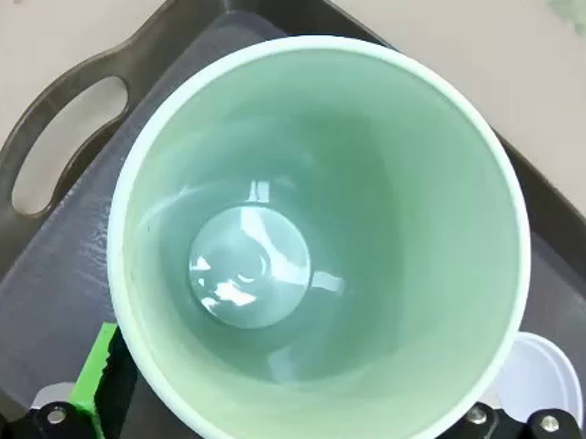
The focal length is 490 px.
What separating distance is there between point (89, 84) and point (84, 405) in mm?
173

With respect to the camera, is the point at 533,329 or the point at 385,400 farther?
the point at 533,329

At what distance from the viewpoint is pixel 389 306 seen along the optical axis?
135mm

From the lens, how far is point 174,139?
9.5 cm

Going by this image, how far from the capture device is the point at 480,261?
11.2 centimetres

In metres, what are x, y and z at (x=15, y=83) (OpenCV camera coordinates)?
(-0.154, -0.076, 0.240)

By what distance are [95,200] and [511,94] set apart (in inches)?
10.42

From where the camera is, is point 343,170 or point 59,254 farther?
point 59,254

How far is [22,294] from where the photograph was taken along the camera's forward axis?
225 mm

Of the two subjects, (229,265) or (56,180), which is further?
(56,180)

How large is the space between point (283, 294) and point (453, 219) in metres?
0.111

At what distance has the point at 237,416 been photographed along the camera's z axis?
95 mm

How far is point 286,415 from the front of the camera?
10.9cm

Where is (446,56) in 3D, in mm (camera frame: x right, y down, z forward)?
(99, -102, 294)

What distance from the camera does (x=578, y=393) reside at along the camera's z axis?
8.71 inches

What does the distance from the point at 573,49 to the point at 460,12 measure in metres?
0.104

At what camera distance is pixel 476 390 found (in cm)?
8.9
